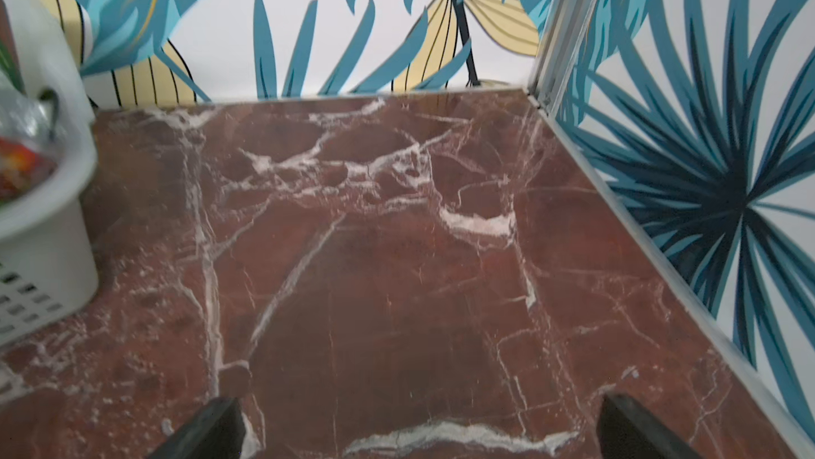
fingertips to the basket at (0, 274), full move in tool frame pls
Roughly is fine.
8 inches left / 1 inch down / 3 inches forward.
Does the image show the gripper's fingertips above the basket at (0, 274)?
No.
